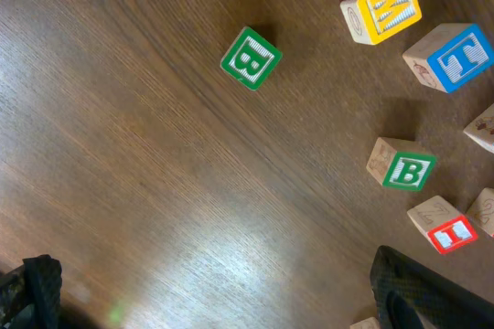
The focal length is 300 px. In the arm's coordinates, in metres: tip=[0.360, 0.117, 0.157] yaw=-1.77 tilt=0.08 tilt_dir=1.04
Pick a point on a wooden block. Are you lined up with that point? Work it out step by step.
Wooden block: at (451, 55)
Going straight down, the gripper lands at: (222, 123)
Offset right in the picture: about 0.140 m
Offset up in the picture: about 0.058 m
Picture right, in the arm's axes = (cos(yaw), sin(yaw)) = (cos(-1.77), sin(-1.77)) = (-0.198, -0.980)
Picture up, in the arm's axes = (-sin(yaw), cos(yaw)) = (0.980, -0.198)
Move = offset right * picture right + offset up * picture up = 0.140 * (-0.198, -0.980) + 0.058 * (0.980, -0.198) = (0.029, -0.149) m
Goal = tip + move = (0.360, 0.117) + (0.029, -0.149) = (0.389, -0.032) m
Length of the move = sqrt(0.029^2 + (-0.149)^2) = 0.152 m
Lined up (within 0.02 m)? 0.152 >= 0.02, so no
